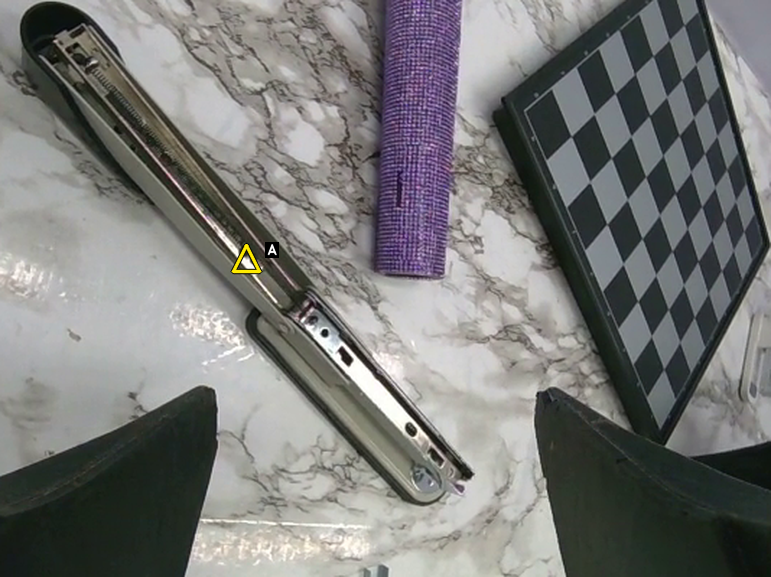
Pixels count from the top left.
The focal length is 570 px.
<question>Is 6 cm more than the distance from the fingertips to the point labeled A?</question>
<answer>No</answer>
